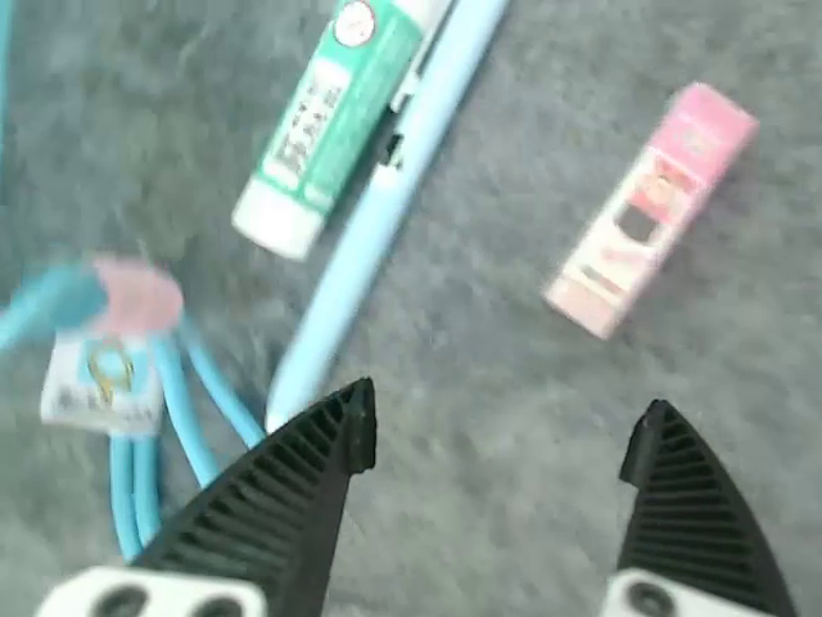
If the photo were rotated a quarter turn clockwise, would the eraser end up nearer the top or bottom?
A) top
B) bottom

B)

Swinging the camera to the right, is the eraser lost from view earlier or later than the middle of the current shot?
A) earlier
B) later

B)

